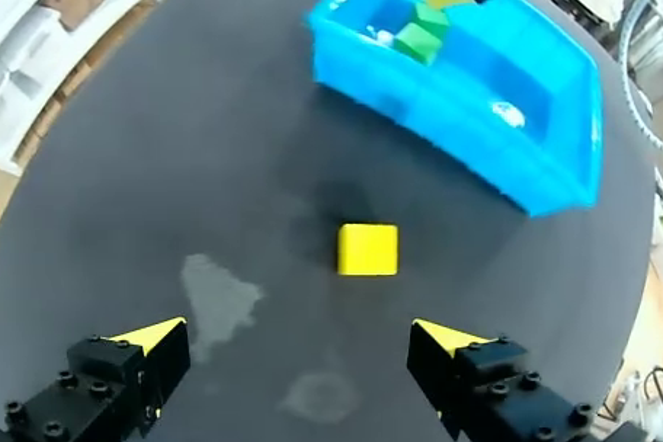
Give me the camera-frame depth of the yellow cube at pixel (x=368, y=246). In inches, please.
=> Roughly 6.9 in.
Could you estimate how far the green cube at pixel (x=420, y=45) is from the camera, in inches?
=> Roughly 7.8 in.
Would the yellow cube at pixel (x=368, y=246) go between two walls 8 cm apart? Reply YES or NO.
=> YES.
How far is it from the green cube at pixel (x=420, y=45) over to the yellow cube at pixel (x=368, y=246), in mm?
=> Roughly 161 mm.
